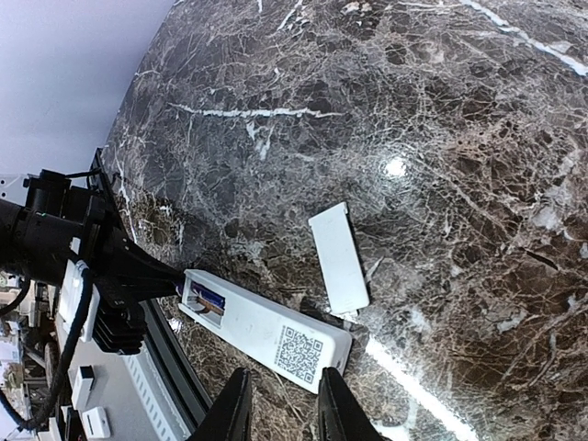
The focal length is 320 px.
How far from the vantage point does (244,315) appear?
0.193 meters

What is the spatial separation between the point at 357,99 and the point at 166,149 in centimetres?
25.2

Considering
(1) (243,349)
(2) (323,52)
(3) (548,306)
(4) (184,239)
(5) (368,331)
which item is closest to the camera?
(3) (548,306)

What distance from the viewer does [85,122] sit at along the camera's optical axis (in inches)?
22.29

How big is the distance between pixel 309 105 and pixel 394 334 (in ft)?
0.530

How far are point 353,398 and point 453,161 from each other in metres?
0.125

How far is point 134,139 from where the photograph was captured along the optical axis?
445mm

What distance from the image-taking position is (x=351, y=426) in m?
0.060

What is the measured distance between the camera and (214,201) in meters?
0.269

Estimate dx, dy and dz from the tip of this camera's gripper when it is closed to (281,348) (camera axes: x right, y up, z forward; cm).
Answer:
(-0.2, -2.0, 7.5)

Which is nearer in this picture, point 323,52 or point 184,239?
point 323,52

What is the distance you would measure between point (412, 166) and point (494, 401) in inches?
5.05

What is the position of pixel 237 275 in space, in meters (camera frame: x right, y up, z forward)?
(-0.036, -0.041, 0.235)

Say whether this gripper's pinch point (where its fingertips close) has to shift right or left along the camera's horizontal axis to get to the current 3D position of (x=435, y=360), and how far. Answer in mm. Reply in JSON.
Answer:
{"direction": "right", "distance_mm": 73}

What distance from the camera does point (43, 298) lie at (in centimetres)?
97.0

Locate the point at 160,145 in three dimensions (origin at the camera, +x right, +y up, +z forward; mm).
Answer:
(-158, 96, 371)

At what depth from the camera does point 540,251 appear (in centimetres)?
10.9

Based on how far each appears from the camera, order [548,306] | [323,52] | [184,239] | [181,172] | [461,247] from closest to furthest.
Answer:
[548,306] → [461,247] → [323,52] → [184,239] → [181,172]

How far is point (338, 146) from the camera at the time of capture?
0.193 m

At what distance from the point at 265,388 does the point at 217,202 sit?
6.11 inches

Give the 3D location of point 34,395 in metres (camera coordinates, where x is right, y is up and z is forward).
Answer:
(-2.329, -1.616, 1.962)

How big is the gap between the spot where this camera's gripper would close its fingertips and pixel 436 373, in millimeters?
86

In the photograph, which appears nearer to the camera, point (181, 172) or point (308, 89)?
point (308, 89)

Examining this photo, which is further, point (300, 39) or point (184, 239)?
point (184, 239)

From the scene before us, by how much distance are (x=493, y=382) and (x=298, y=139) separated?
0.191m

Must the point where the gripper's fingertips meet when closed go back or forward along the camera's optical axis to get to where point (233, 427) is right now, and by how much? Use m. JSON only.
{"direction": "back", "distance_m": 0.031}

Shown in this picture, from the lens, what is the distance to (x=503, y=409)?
0.104 metres
